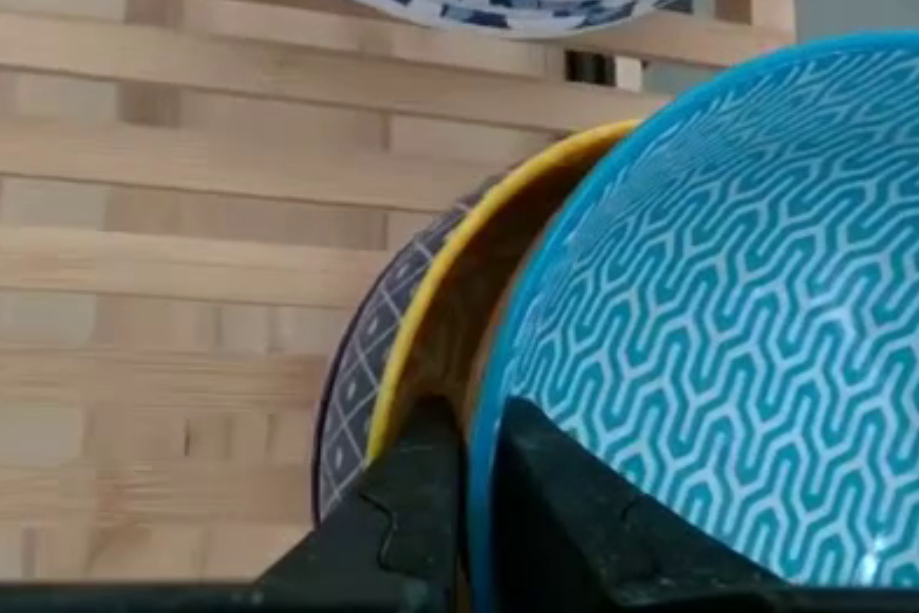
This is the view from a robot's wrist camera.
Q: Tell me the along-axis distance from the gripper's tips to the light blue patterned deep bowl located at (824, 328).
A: Approximately 32 mm
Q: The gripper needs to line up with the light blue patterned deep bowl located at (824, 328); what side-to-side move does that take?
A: Right 66 mm
